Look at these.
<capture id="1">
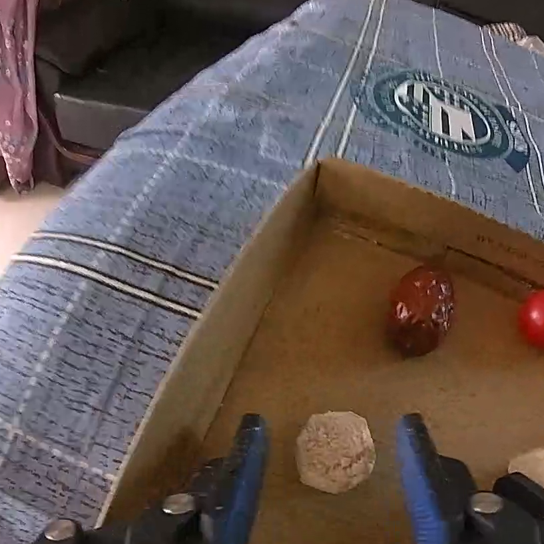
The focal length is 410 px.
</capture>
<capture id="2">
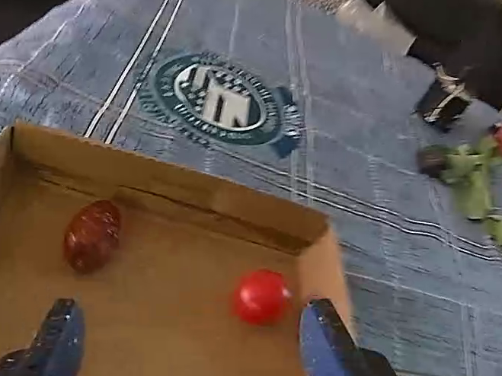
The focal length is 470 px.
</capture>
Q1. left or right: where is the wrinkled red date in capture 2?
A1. left

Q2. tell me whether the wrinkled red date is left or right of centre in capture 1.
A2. right

